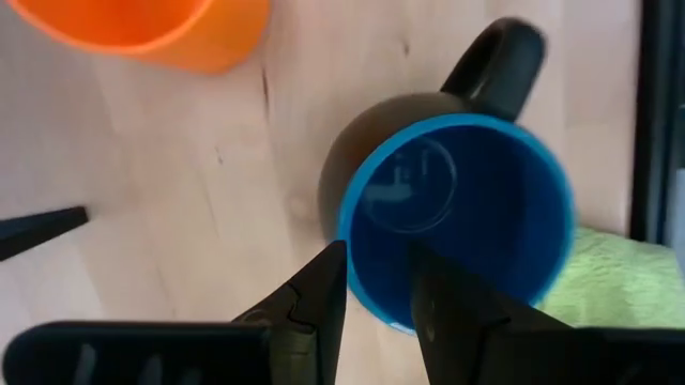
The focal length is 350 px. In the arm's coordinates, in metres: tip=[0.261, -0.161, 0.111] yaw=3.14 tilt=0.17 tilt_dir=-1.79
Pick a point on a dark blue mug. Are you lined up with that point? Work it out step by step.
Dark blue mug: pixel (455, 209)
Going straight down, the gripper lands at: (358, 200)
Gap right in the picture ≈ 0.055 m
Gap up in the picture ≈ -0.005 m
Picture right, in the arm's axes = (cos(yaw), sin(yaw)) = (cos(3.14), sin(3.14)) = (-1.000, 0.002)
Picture up, in the arm's axes = (-sin(yaw), cos(yaw)) = (-0.002, -1.000)
Move = gap right × picture right + gap up × picture up = 0.055 × (-1.000, 0.002) + (-0.005) × (-0.002, -1.000) = (-0.055, 0.005) m
Target = tip + move = (0.261, -0.161) + (-0.055, 0.005) = (0.206, -0.156) m
Length of the move = √((-0.055)² + 0.005²) = 0.055 m
Lined up (within 0.02 m)? 0.055 ≥ 0.02, so no
